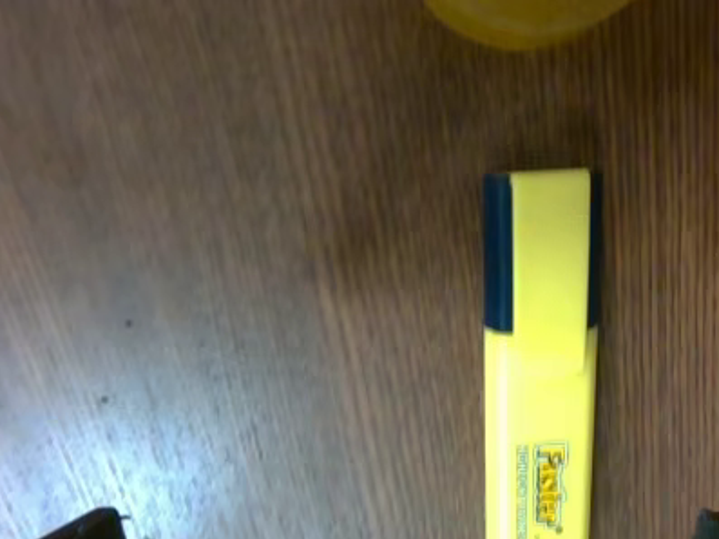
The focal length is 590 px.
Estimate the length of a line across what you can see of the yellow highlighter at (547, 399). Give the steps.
Actual size ≈ 2.4 cm
Edge pixels: (484, 399), (593, 399)
Size in pixels = 593 − 484 = 109 px
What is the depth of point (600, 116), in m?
0.129
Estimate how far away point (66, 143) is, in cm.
12.8
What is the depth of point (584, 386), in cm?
13.1
